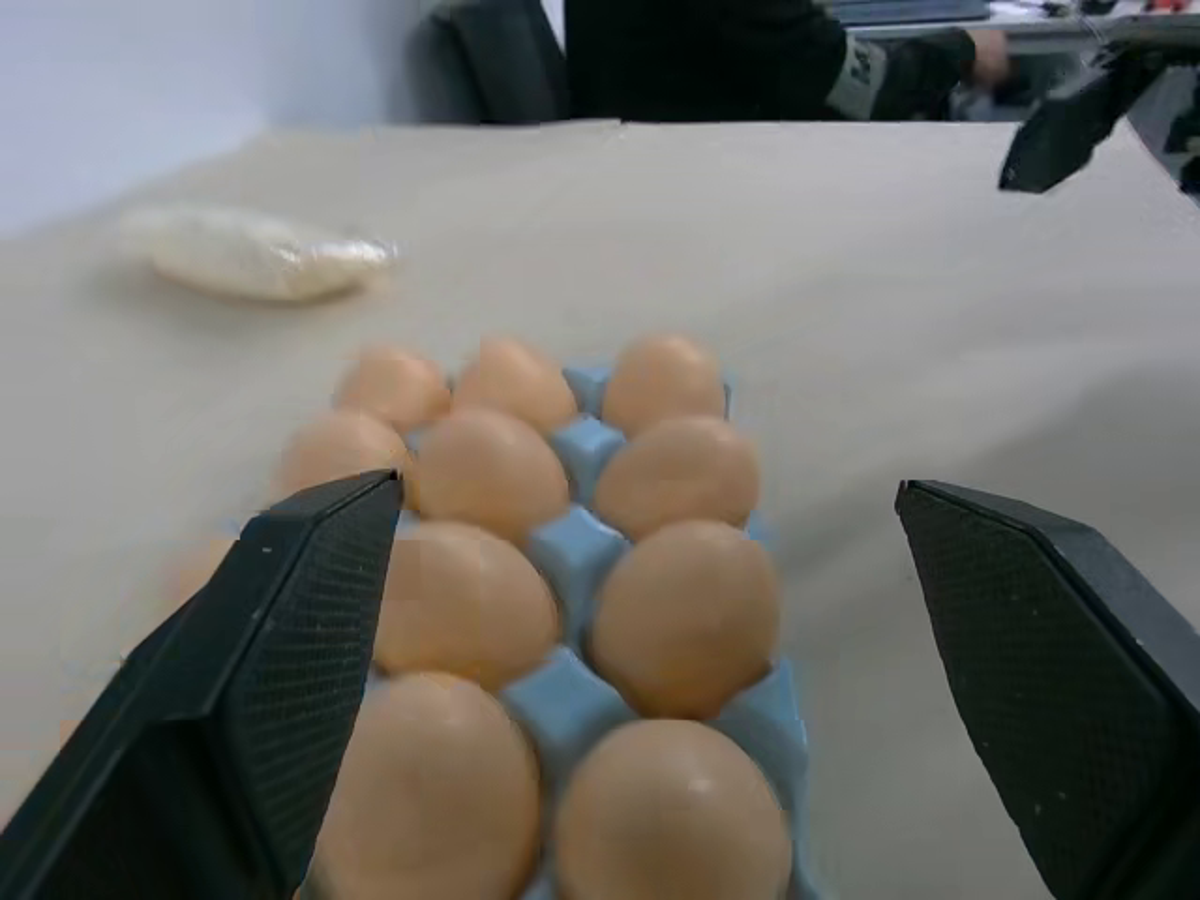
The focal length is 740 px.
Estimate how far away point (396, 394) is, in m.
0.26
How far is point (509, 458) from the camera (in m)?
0.21
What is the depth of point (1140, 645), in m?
0.06
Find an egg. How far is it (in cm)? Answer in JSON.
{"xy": [668, 814], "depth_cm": 11.7}
